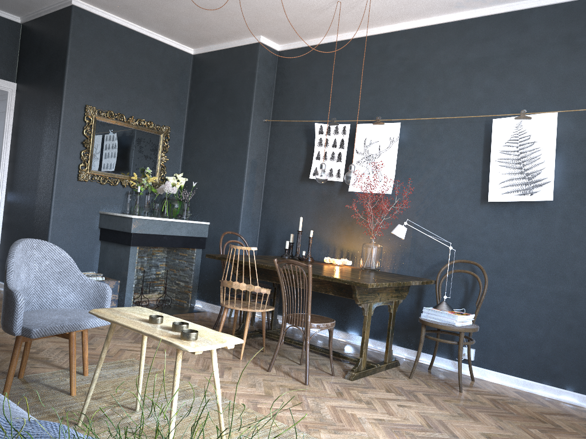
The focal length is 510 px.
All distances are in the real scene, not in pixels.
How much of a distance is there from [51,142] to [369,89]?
125 inches

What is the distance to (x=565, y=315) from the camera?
3.70 meters

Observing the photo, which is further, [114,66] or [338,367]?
[114,66]

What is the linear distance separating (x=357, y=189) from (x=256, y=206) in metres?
1.32

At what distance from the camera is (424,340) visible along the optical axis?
4.36 meters

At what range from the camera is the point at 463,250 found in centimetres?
420

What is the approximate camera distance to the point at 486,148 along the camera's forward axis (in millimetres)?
4132

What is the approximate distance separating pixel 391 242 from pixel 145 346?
2677 mm

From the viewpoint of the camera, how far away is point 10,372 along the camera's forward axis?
2614mm

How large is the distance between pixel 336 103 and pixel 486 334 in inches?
102

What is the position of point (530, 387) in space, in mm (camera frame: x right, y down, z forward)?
(1773, 1195, 3794)

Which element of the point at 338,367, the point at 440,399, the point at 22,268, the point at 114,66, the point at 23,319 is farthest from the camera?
the point at 114,66

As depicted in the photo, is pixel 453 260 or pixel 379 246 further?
pixel 379 246

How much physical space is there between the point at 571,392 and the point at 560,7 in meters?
2.86

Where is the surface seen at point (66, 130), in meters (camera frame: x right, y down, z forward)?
(-2.23, -0.96, 4.99)

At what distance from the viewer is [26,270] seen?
9.41ft

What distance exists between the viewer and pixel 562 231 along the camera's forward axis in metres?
3.75

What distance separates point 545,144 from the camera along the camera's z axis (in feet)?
12.4

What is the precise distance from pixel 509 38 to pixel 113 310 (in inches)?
142

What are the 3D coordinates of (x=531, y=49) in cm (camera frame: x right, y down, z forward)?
(186, -139, 396)

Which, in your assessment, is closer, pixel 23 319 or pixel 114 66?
pixel 23 319

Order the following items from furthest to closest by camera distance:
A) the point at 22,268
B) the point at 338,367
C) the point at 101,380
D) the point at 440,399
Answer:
the point at 338,367 → the point at 440,399 → the point at 101,380 → the point at 22,268

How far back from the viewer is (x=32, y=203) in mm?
5203
